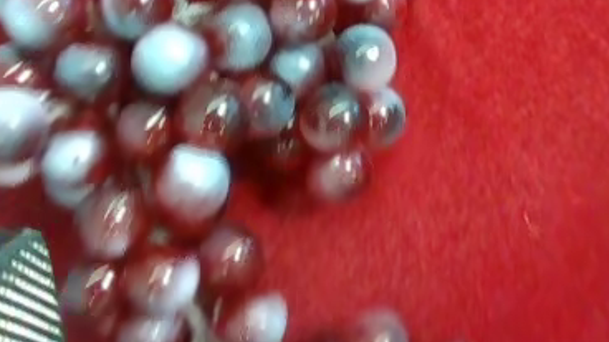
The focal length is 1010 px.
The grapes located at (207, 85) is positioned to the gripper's left.
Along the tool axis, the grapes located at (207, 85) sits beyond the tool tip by 14 centimetres.
